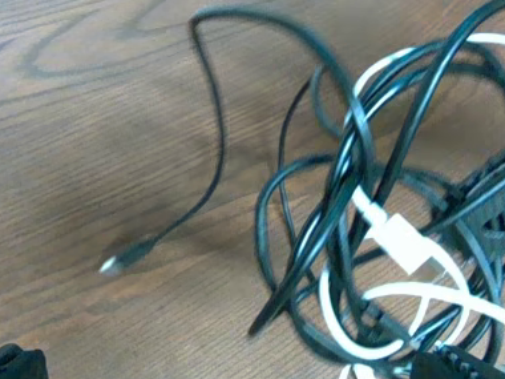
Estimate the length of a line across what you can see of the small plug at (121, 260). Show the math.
Real size: about 4.9 cm
Opposite edges: (101, 273), (155, 241)
Size in pixels = sqrt((155 - 101)^2 + (273 - 241)^2) = 63 px
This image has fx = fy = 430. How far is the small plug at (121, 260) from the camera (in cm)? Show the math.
Depth = focal length * real size / size in pixels = 430 * 4.9 / 63 = 33.4 cm
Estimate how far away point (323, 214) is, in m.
0.169
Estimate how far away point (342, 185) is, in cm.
16.9
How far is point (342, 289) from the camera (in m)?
0.183
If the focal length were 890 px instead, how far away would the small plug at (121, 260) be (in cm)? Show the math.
Depth = focal length * real size / size in pixels = 890 * 4.9 / 63 = 69.2 cm
